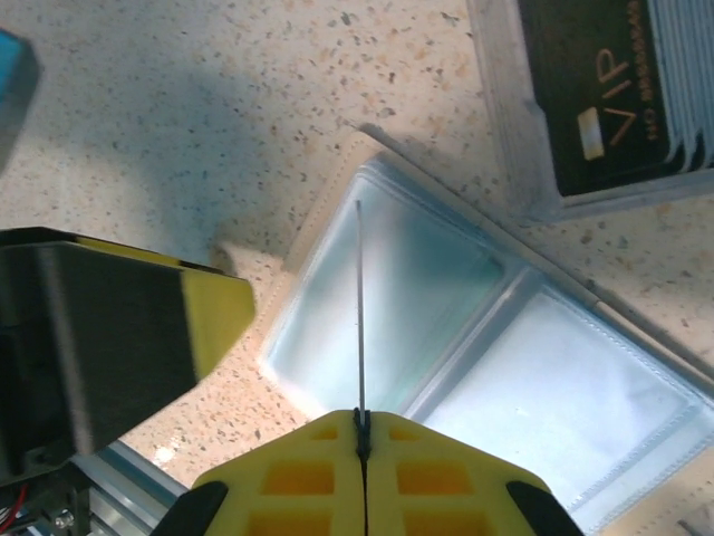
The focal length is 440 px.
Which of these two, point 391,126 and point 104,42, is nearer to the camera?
point 391,126

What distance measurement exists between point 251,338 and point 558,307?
0.461 feet

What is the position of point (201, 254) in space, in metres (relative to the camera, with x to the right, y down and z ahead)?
(-0.079, -0.009, 0.220)

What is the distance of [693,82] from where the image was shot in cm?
7.3

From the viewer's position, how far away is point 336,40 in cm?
16.4

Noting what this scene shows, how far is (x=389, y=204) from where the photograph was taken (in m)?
0.163

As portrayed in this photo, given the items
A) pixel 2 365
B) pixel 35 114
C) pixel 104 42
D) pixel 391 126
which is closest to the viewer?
pixel 2 365

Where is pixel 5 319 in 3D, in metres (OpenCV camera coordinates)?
(-0.091, 0.012, 0.111)

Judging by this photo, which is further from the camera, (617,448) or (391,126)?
(391,126)

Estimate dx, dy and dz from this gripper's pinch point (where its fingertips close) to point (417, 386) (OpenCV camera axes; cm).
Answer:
(2.0, 0.7, 6.5)

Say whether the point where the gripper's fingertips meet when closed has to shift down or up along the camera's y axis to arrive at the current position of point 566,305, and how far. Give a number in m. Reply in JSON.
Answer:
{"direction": "up", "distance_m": 0.025}

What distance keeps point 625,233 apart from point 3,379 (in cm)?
17.9

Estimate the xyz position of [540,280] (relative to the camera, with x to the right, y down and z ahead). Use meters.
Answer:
(0.056, 0.003, 0.135)

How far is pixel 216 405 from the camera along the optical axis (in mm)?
234

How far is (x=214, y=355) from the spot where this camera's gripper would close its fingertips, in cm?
6.7

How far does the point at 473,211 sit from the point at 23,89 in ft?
0.991

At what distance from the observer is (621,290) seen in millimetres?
130

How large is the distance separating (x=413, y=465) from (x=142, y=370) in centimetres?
9.0

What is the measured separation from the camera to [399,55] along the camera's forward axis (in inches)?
6.01

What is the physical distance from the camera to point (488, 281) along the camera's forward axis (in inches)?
5.56

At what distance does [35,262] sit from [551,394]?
5.99 inches

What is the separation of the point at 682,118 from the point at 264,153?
0.152 metres

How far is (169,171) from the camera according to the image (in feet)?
0.731

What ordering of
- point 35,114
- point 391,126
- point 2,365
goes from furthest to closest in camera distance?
point 35,114 > point 391,126 > point 2,365

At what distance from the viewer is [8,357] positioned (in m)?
0.115

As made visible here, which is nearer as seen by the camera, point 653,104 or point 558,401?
point 653,104

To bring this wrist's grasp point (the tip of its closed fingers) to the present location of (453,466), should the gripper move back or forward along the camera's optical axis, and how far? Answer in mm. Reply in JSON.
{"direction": "back", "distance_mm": 24}
